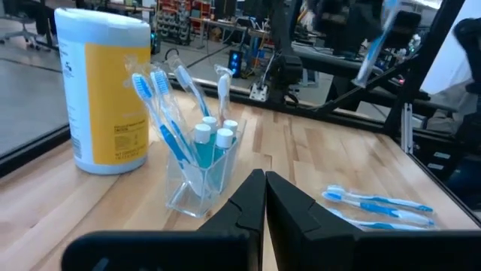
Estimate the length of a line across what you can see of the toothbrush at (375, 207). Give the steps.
Actual size: about 19.5 cm
Edges: (321, 194), (434, 223)
Size in the image = sqrt((434 - 321)^2 + (223 - 194)^2) = 117 px
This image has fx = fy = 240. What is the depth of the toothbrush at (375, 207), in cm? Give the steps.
Depth = focal length * actual size / size in the image = 240 * 19.5 / 117 = 40.0 cm
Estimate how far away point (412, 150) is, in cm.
68.6
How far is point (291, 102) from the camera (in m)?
0.810
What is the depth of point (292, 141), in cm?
62.7
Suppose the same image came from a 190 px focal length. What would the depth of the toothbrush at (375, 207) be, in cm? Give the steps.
Depth = focal length * actual size / size in the image = 190 * 19.5 / 117 = 31.7 cm
